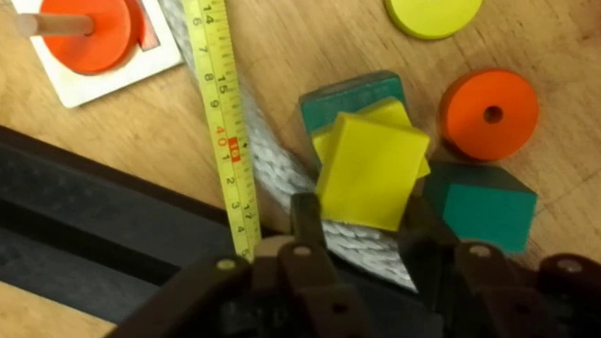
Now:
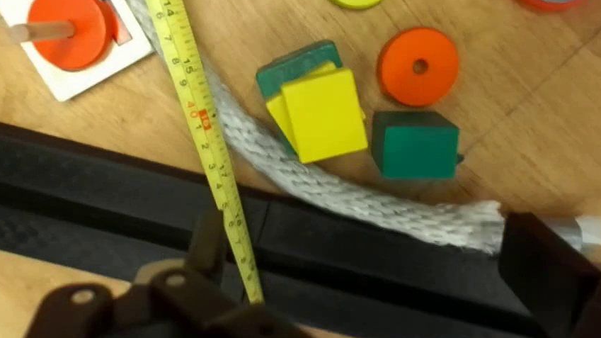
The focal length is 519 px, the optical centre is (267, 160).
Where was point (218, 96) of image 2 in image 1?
[251, 123]
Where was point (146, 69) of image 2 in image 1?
[170, 82]
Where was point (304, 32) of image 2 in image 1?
[360, 59]
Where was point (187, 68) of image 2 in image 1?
[221, 87]
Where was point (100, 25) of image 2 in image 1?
[124, 24]
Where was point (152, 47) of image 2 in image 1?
[181, 57]
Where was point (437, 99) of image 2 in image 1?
[506, 155]
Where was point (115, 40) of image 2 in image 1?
[140, 45]
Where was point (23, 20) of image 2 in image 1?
[35, 10]
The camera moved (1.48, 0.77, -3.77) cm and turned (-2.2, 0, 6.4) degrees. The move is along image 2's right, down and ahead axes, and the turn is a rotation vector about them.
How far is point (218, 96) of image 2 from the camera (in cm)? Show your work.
Match in image 1: (251, 123)
Lens distortion: small
Without the rotation = (251, 123) rotated by (2.2, 0, -6.4) degrees = (246, 105)
Parallax in x = 246 - 218 = 28 px
Pixels from centre = 246 - 267 = -21 px
Depth = (focal length * move right - pixels from centre * move ahead) / parallax = (519 * 1.48 - (-21) * (-3.77)) / 28 = (768.12 - 79.17) / 28 = 688.95 / 28 = 24.6 cm
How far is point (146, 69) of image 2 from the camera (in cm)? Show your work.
Match in image 1: (170, 82)
Lens distortion: small
Without the rotation = (170, 82) rotated by (2.2, 0, -6.4) degrees = (160, 73)
Parallax in x = 160 - 146 = 14 px
Pixels from centre = 160 - 267 = -107 px
Depth = (focal length * move right - pixels from centre * move ahead) / parallax = (519 * 1.48 - (-107) * (-3.77)) / 14 = (768.12 - 403.39) / 14 = 364.73 / 14 = 26.1 cm
